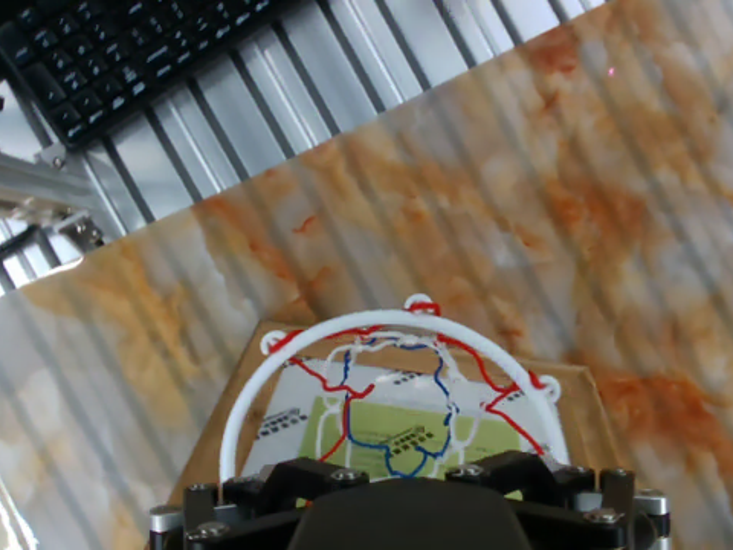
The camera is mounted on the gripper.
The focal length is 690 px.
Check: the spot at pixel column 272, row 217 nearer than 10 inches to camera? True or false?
false

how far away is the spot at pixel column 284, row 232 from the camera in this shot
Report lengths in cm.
About 54.1 centimetres.

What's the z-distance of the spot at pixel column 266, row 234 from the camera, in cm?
Maybe 54.2 centimetres.

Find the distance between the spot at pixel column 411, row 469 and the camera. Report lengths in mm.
Somewhere near 412 millimetres.

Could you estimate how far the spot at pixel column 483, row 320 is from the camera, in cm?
It's about 53.4 centimetres away.

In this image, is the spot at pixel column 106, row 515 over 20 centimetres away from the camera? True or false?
true

